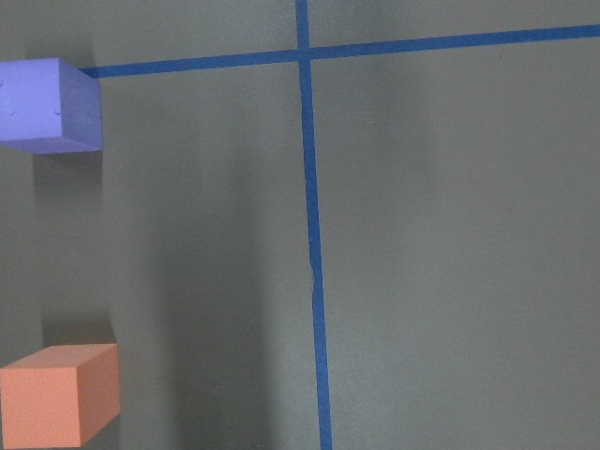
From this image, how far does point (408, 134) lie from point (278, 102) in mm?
114

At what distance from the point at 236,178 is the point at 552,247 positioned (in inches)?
10.69

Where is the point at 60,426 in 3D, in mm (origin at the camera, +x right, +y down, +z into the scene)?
(-176, 148, 315)

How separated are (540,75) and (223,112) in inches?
10.57

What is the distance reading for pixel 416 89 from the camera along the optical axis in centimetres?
36.6

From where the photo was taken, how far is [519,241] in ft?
1.182

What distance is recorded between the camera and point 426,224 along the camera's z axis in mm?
365

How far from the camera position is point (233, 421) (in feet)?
1.225

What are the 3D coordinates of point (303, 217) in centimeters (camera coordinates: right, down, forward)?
(0.3, -0.5, 37.1)

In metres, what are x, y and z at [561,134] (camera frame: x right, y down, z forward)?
(0.217, -0.074, 0.359)

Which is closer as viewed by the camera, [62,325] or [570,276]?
[570,276]

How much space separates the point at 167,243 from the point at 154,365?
0.107 metres

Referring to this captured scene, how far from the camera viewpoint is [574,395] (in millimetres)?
357

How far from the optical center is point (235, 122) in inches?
14.74

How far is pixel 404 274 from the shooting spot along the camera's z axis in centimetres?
36.6

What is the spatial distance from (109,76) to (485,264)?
363 mm

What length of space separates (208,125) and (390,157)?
15.9 cm

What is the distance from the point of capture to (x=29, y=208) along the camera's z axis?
0.385 metres

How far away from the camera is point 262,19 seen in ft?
1.225
